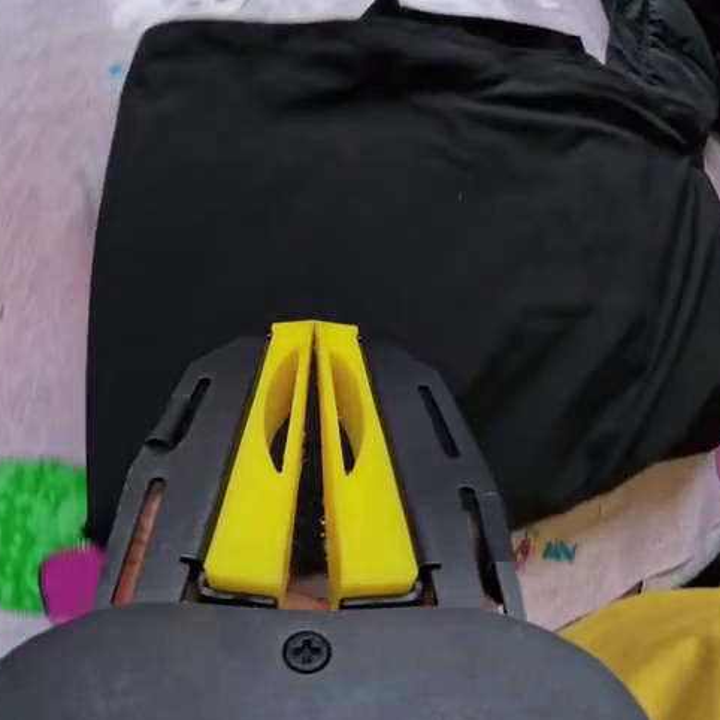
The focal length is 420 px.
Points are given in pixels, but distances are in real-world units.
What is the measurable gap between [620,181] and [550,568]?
0.336m

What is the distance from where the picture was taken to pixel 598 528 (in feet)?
1.129

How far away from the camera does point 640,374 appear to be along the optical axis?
29.3 cm

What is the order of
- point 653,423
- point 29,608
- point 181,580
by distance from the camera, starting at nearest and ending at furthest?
point 181,580
point 29,608
point 653,423

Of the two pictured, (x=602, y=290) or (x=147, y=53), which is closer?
(x=147, y=53)

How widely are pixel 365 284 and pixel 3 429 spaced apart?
0.860ft

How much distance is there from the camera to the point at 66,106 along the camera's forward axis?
0.767 ft

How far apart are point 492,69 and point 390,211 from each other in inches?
6.74

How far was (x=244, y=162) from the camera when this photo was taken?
0.747 feet

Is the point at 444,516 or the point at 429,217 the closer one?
the point at 444,516

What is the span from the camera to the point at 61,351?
0.761ft

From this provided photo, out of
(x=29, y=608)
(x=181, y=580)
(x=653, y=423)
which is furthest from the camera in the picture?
(x=653, y=423)

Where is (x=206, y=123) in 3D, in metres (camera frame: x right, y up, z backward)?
(-0.092, 0.147, -0.223)

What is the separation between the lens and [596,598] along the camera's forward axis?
0.342 metres

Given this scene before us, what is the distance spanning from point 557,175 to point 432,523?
319 millimetres

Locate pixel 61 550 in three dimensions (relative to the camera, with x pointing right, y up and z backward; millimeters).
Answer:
(-197, -135, -223)

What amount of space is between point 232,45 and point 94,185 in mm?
139

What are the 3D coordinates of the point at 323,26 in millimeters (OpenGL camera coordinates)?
(-18, 235, -239)

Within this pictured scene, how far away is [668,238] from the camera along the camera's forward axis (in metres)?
0.321

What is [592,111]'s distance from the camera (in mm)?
309

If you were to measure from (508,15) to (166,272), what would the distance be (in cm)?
45.6

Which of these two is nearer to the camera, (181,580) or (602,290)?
(181,580)

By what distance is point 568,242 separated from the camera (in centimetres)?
30.0
